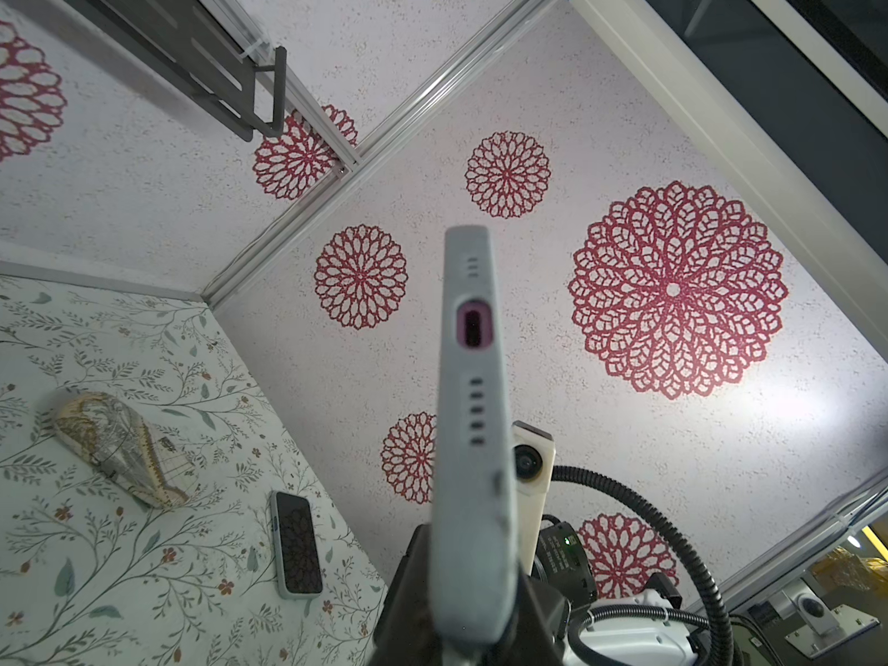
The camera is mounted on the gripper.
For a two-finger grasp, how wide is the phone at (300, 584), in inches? 2.6 inches.
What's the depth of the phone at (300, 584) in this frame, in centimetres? 51.6 centimetres.
